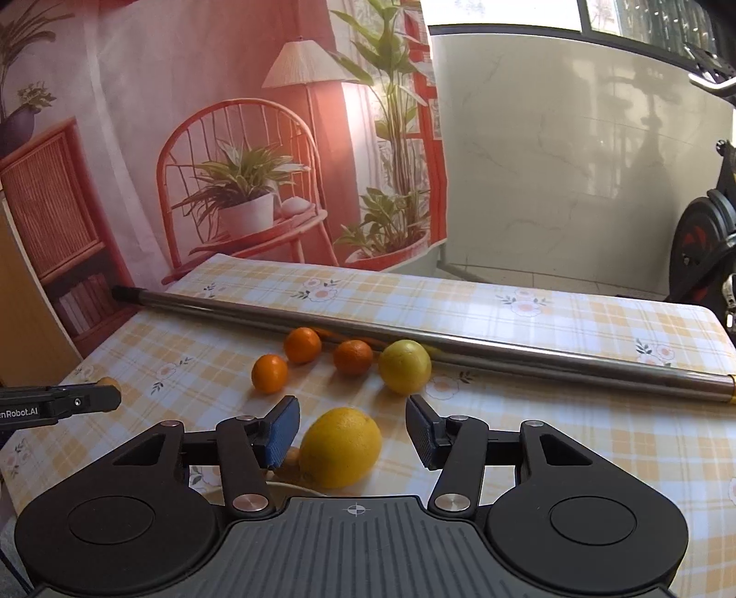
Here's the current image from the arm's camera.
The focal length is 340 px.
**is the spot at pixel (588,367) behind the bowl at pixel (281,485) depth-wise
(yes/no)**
Yes.

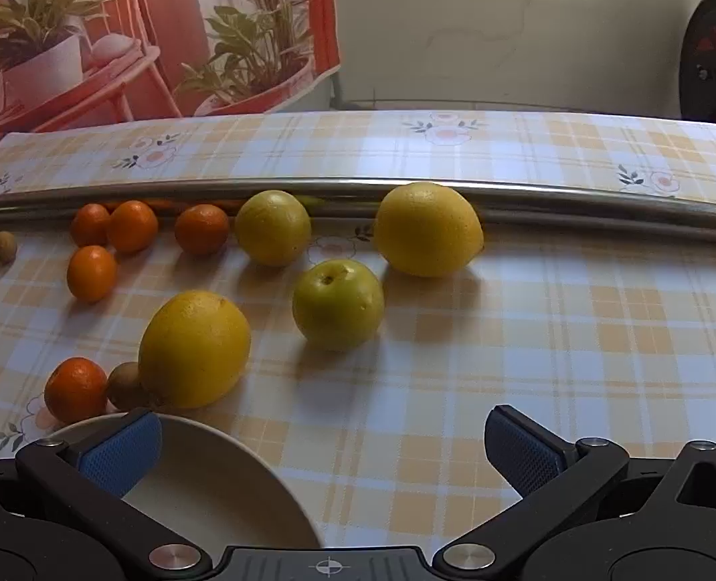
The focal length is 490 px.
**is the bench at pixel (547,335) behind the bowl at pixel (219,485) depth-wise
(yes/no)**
Yes.

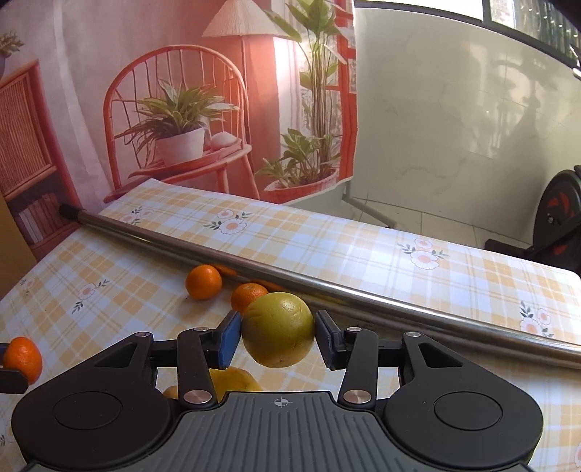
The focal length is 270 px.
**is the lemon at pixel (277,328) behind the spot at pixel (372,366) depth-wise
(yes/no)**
Yes.

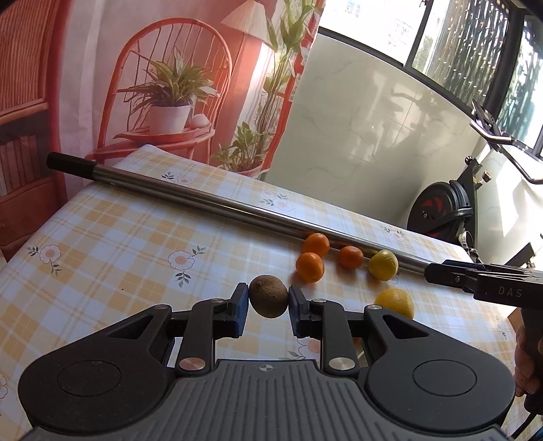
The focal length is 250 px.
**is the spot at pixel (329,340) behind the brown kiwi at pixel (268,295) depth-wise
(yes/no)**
No.

